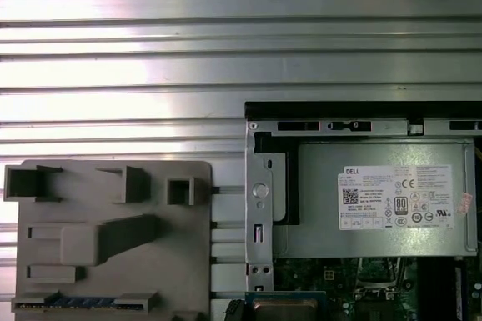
[request] What's the actual width across the white label located at 380,197? Use a full sentence.
[reply] The white label located at 380,197 measures 0.041 m across.
[request] Along whichever side is longest, how long is the white label located at 380,197? Use a full sentence.
[reply] The length of the white label located at 380,197 is about 0.077 m.
[request] What distance separates the white label located at 380,197 from the camera? Use a full sentence.
[reply] The white label located at 380,197 lies at roughly 0.221 m from the camera.
